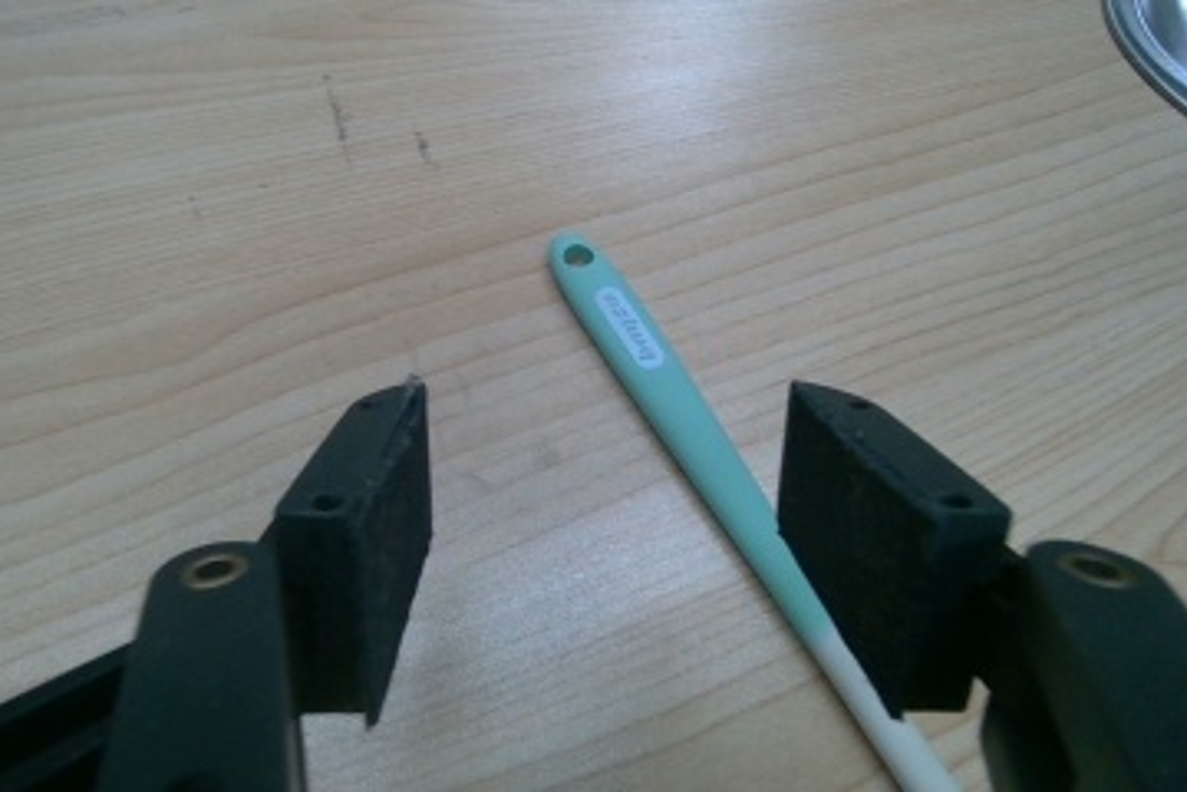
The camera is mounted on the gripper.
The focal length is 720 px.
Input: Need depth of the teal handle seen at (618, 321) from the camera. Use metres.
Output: The depth is 0.168 metres.
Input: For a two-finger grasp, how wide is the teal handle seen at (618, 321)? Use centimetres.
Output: Around 1.3 centimetres across.
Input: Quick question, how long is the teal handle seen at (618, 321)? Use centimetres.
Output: Roughly 10.8 centimetres.
